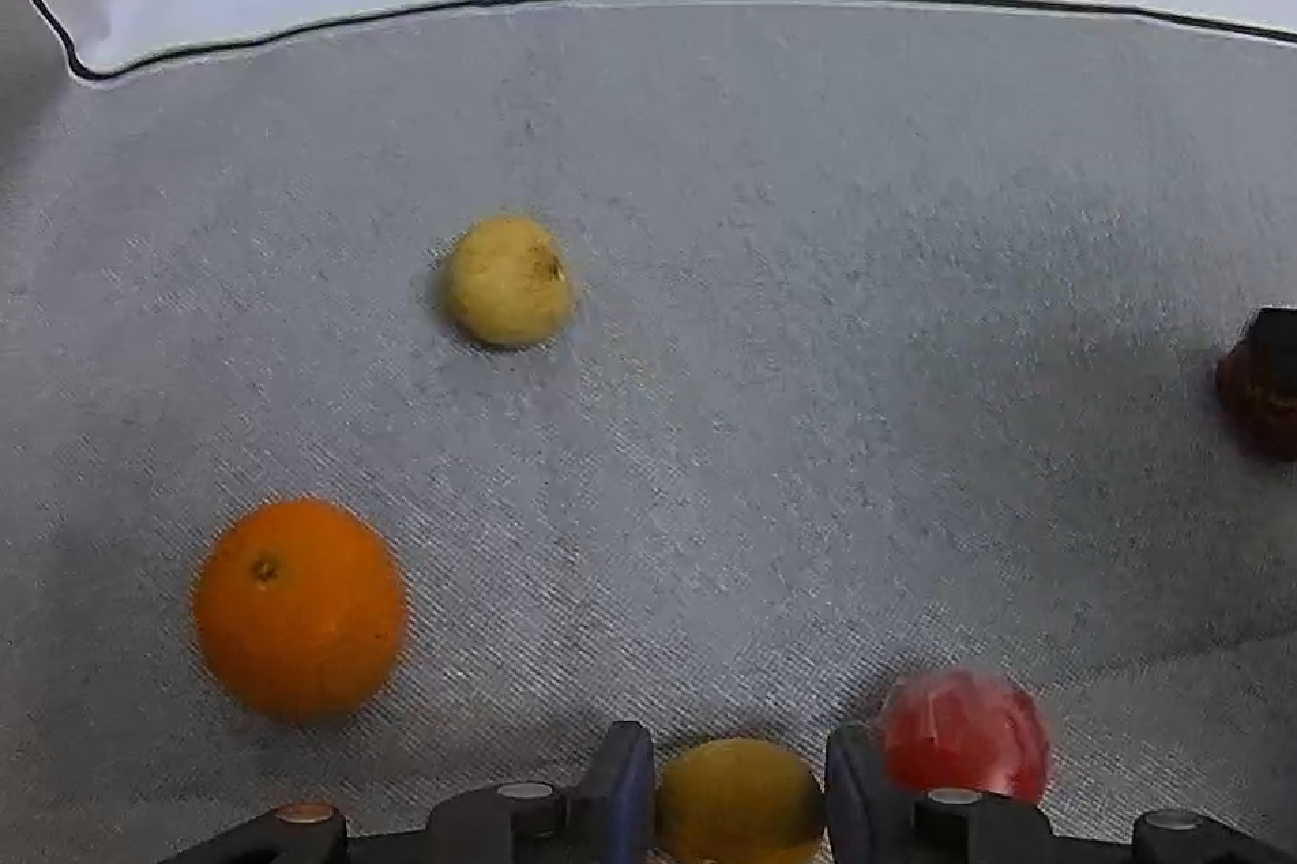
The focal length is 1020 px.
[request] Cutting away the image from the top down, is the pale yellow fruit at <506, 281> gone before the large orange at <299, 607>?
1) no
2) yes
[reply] 2) yes
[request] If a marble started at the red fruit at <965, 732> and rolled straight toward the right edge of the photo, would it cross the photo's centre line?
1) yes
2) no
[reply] 2) no
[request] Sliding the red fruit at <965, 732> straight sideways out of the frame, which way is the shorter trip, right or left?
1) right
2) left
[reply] 1) right
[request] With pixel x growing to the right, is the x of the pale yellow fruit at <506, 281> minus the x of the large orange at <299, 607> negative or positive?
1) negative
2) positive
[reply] 2) positive
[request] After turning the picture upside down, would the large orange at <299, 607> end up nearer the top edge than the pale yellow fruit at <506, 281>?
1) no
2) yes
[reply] 2) yes
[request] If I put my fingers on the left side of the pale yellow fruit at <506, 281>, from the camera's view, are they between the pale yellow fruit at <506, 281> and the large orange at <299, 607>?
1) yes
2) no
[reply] 1) yes
